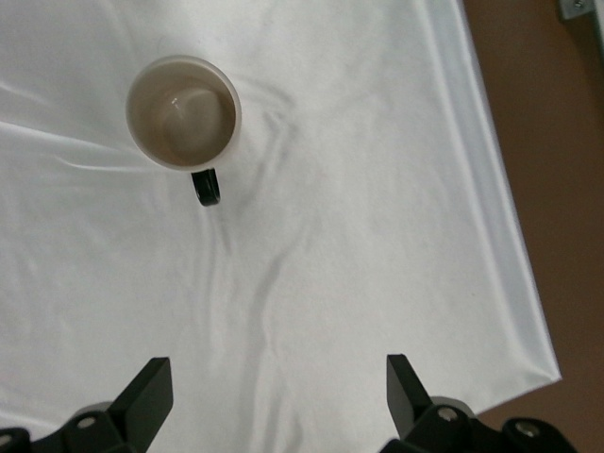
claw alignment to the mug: Left by 0.111 m; up by 0.159 m
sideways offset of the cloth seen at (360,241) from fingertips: Right by 0.078 m
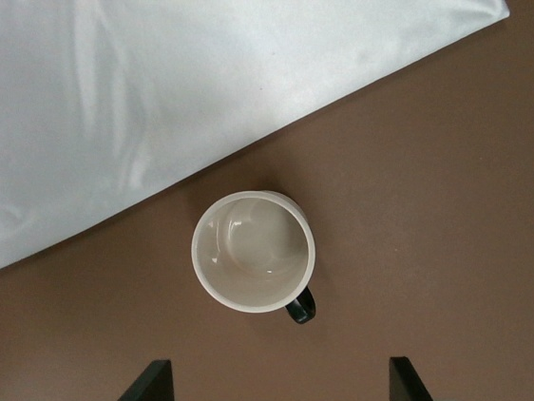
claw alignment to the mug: Left by 0.040 m; up by 0.026 m
